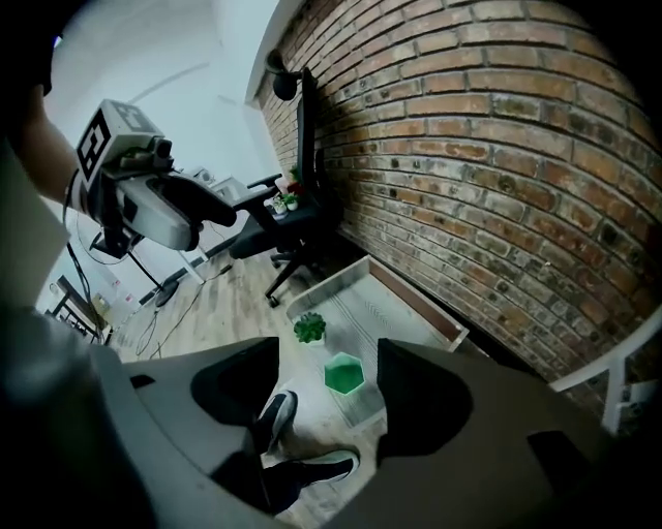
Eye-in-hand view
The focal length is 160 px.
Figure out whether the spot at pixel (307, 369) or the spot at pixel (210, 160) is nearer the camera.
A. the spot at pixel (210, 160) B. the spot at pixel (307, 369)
B. the spot at pixel (307, 369)
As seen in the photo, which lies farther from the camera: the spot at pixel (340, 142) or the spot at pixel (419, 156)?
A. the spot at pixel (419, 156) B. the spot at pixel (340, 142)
B. the spot at pixel (340, 142)
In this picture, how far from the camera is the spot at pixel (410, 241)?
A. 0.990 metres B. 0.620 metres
B. 0.620 metres
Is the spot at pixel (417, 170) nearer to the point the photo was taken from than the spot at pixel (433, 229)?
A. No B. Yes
B. Yes
